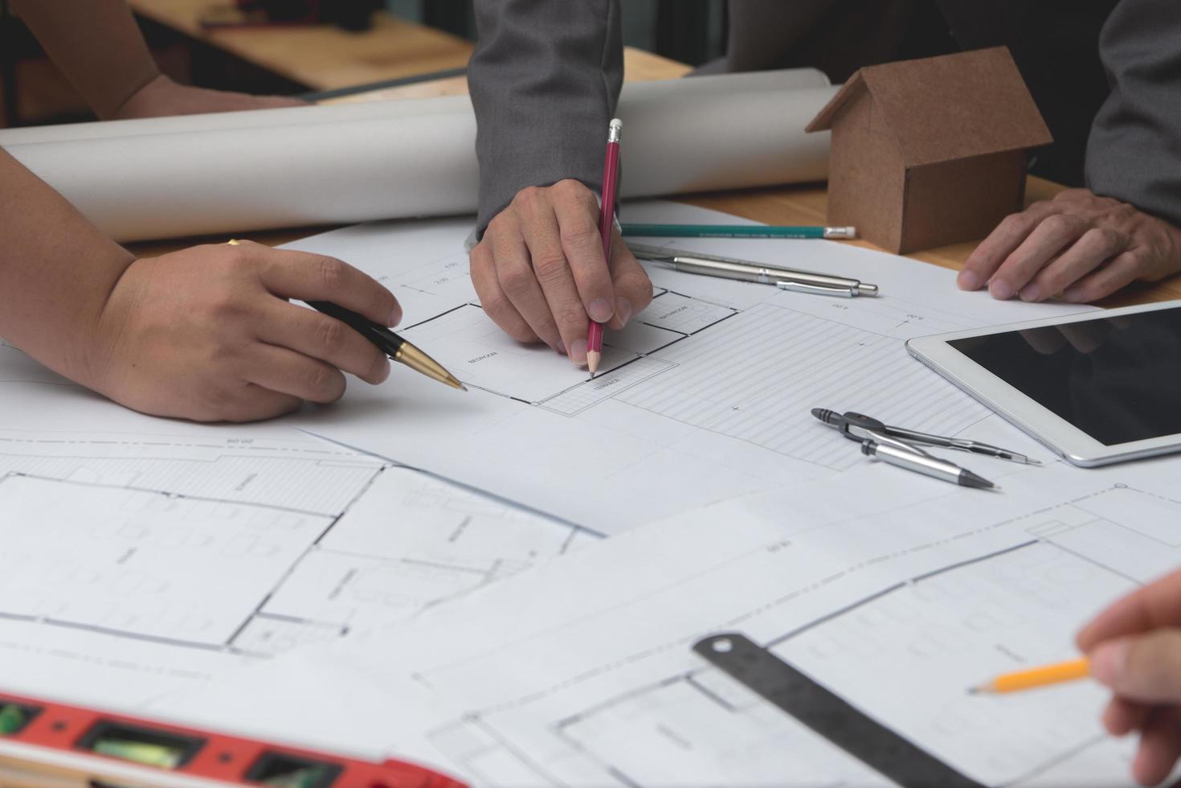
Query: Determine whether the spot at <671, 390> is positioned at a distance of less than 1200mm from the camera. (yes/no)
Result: yes
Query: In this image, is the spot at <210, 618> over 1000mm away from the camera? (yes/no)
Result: no
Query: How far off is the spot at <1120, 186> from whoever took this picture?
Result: 1077mm
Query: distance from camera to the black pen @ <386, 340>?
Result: 894mm
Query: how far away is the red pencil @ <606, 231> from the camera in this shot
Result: 971mm
